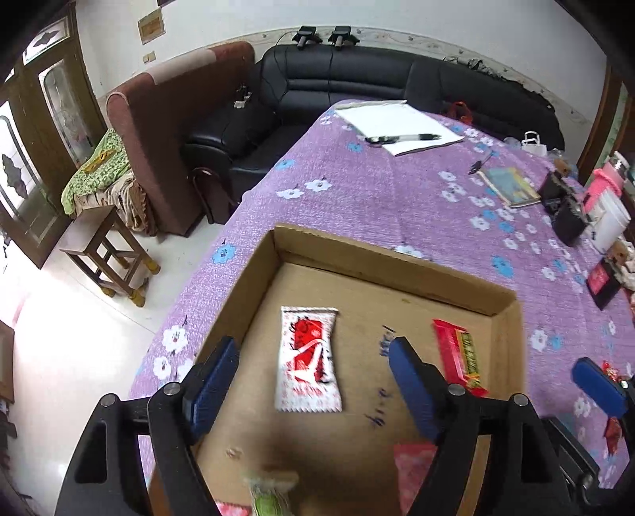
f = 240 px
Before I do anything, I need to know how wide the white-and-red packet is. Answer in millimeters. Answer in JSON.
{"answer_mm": 34}
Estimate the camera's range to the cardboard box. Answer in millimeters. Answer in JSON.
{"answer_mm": 165}
